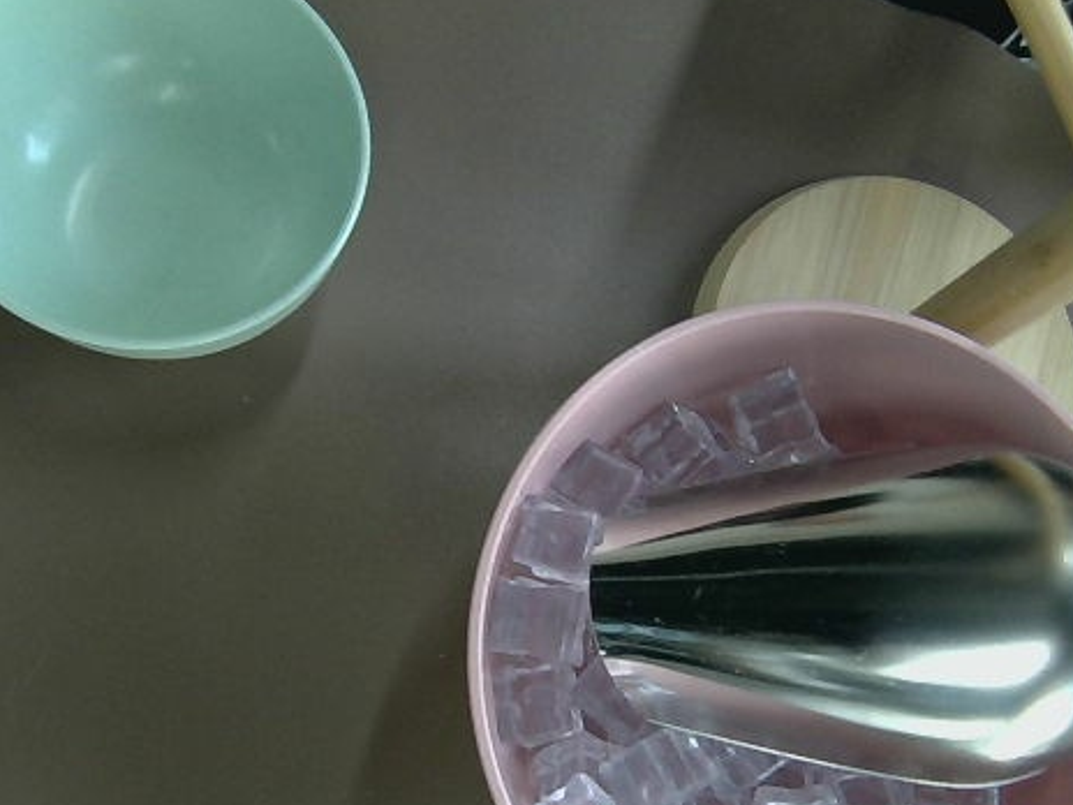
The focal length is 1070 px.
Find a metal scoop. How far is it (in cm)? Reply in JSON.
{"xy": [946, 618], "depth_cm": 27.0}
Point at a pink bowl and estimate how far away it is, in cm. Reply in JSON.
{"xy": [889, 380], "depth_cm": 32.3}
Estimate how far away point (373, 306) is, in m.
0.383
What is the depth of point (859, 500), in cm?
28.7
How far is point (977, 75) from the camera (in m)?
0.432
